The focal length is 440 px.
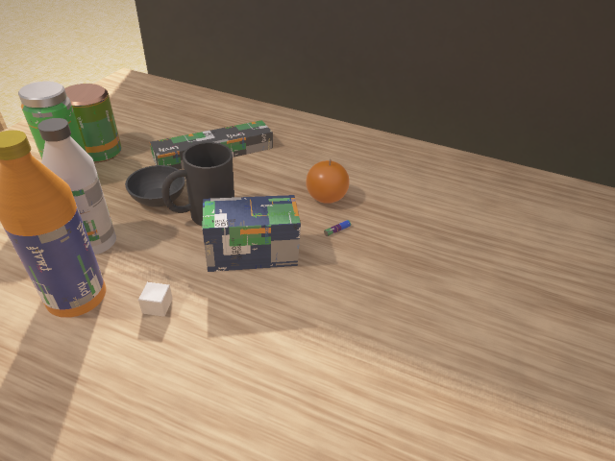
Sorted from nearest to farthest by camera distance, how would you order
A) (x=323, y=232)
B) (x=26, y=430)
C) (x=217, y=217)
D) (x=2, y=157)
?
(x=2, y=157)
(x=26, y=430)
(x=217, y=217)
(x=323, y=232)

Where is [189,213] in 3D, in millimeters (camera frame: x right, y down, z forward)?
(-177, -25, 659)

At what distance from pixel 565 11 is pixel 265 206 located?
0.621 meters

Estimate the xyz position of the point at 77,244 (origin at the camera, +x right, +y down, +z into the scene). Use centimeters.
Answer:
(-24.3, 1.5, 46.1)

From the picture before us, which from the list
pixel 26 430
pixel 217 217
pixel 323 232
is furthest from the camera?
pixel 323 232

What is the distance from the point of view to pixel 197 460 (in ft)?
1.322

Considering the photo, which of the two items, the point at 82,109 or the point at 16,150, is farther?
the point at 82,109

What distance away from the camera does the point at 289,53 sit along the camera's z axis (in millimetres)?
960

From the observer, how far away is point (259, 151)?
0.800 metres

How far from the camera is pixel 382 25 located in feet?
2.807

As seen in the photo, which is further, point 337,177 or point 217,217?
point 337,177

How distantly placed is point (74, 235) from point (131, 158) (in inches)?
13.13

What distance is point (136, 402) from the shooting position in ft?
1.441

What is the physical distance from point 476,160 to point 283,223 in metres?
0.469

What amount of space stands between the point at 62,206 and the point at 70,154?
0.099 metres

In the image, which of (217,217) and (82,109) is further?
(82,109)

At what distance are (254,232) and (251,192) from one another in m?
0.181

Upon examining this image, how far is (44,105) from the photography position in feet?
1.923

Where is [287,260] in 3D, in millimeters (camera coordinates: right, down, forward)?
(-26, 40, 583)

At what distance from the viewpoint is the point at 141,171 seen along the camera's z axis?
679mm

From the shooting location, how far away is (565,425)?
0.452 meters

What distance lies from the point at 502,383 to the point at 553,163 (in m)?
0.594

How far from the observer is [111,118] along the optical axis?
71.9 cm
